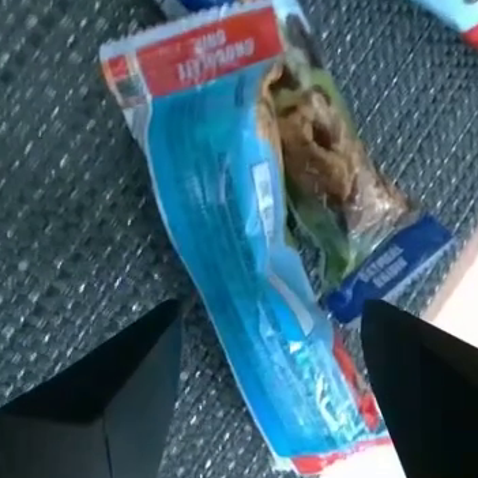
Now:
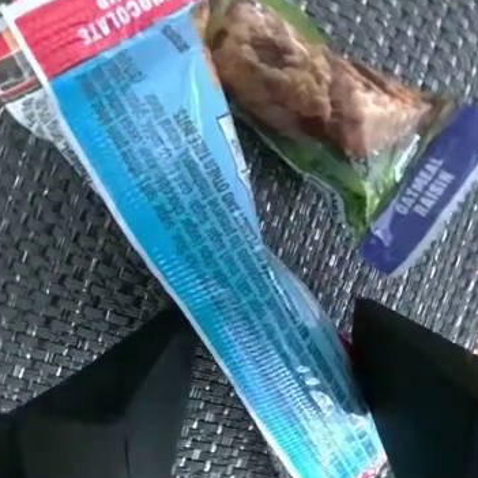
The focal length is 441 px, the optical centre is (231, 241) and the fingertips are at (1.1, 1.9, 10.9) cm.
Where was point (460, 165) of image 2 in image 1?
[413, 257]
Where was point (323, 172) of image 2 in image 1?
[322, 233]
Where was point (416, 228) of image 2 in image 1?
[371, 294]
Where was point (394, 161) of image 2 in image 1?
[373, 242]
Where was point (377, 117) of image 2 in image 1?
[375, 208]
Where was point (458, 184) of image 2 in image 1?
[408, 271]
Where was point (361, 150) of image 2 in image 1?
[357, 228]
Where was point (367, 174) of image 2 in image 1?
[352, 246]
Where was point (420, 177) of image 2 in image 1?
[383, 257]
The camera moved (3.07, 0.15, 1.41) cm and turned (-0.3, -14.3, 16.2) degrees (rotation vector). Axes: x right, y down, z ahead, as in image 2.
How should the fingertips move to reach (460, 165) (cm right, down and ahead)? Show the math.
Same point in image 1: (413, 257)
Lens distortion: small
Without the rotation = (413, 257) rotated by (0.3, 14.3, -16.2) degrees = (555, 181)
Shift in x = 555 - 460 = 95 px
Pixels from centre = 555 - 231 = 324 px
Depth = (focal length · move right - pixels from centre · move ahead) / shift = (441 · 3.07 - 324 · 1.41) / 95 = (1353.87 - 456.84) / 95 = 897.03 / 95 = 9.4 cm
Right of the camera = (x - centre x) · depth / focal length = (460 - 231) · 9.4 / 441 = 4.9 cm
Down from the camera = (y - centre y) · depth / focal length = (165 - 241) · 9.4 / 441 = -1.6 cm
Offset = (right, down, depth) - fingertips = (4.9, -1.6, 9.4) - (1.1, 1.9, 10.9) = (3.8, -3.5, -1.5) cm
Is that point where the fingertips would close? no
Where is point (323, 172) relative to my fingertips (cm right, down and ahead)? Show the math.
Same point in image 1: (322, 233)
Lens distortion: small
Without the rotation = (322, 233) rotated by (0.3, 14.3, -16.2) degrees = (437, 186)
Shift in x = 437 - 323 = 114 px
Pixels from centre = 437 - 231 = 206 px
Depth = (focal length · move right - pixels from centre · move ahead) / shift = (441 · 3.07 - 206 · 1.41) / 114 = (1353.87 - 290.46) / 114 = 1063.41 / 114 = 9.3 cm
Right of the camera = (x - centre x) · depth / focal length = (323 - 231) · 9.3 / 441 = 1.9 cm
Down from the camera = (y - centre y) · depth / focal length = (172 - 241) · 9.3 / 441 = -1.5 cm
Offset = (right, down, depth) - fingertips = (1.9, -1.5, 9.3) - (1.1, 1.9, 10.9) = (0.8, -3.4, -1.6) cm
Is that point where the fingertips would close? no
